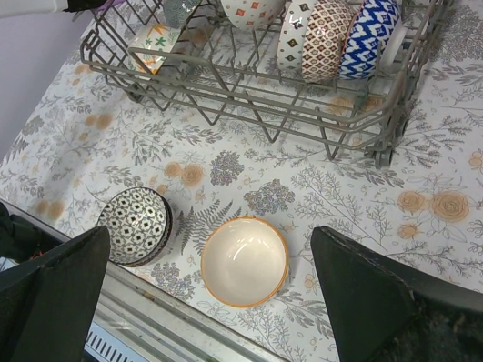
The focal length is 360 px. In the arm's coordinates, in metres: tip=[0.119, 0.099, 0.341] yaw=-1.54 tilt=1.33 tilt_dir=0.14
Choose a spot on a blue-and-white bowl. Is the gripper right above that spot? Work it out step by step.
Blue-and-white bowl: pixel (378, 15)
Where the gripper would land: (322, 306)
Error right in the image ≈ 0.117 m
Error up in the image ≈ 0.301 m
Image right, in the arm's axes = (cos(yaw), sin(yaw)) = (cos(-1.54), sin(-1.54)) = (0.031, -1.000)
Image up, in the arm's axes = (-sin(yaw), cos(yaw)) = (1.000, 0.031)
Move = error right * image right + error up * image up = 0.117 * (0.031, -1.000) + 0.301 * (1.000, 0.031) = (0.305, -0.108) m
Target = tip + move = (0.119, 0.099) + (0.305, -0.108) = (0.424, -0.009) m
Length of the move = sqrt(0.305^2 + (-0.108)^2) = 0.324 m
Lined up (within 0.02 m)? 0.324 >= 0.02, so no
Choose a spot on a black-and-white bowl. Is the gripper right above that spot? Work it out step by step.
Black-and-white bowl: pixel (136, 216)
Where the gripper would land: (322, 306)
Error right in the image ≈ -0.236 m
Error up in the image ≈ 0.125 m
Image right, in the arm's axes = (cos(yaw), sin(yaw)) = (cos(-1.54), sin(-1.54)) = (0.031, -1.000)
Image up, in the arm's axes = (-sin(yaw), cos(yaw)) = (1.000, 0.031)
Move = error right * image right + error up * image up = -0.236 * (0.031, -1.000) + 0.125 * (1.000, 0.031) = (0.118, 0.240) m
Target = tip + move = (0.119, 0.099) + (0.118, 0.240) = (0.237, 0.339) m
Length of the move = sqrt(0.118^2 + 0.240^2) = 0.267 m
Lined up (within 0.02 m)? 0.267 >= 0.02, so no
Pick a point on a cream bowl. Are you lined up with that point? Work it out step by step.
Cream bowl: pixel (246, 255)
Where the gripper would land: (322, 306)
Error right in the image ≈ -0.087 m
Error up in the image ≈ 0.066 m
Image right, in the arm's axes = (cos(yaw), sin(yaw)) = (cos(-1.54), sin(-1.54)) = (0.031, -1.000)
Image up, in the arm's axes = (-sin(yaw), cos(yaw)) = (1.000, 0.031)
Move = error right * image right + error up * image up = -0.087 * (0.031, -1.000) + 0.066 * (1.000, 0.031) = (0.063, 0.089) m
Target = tip + move = (0.119, 0.099) + (0.063, 0.089) = (0.182, 0.188) m
Length of the move = sqrt(0.063^2 + 0.089^2) = 0.109 m
Lined up (within 0.02 m)? 0.109 >= 0.02, so no
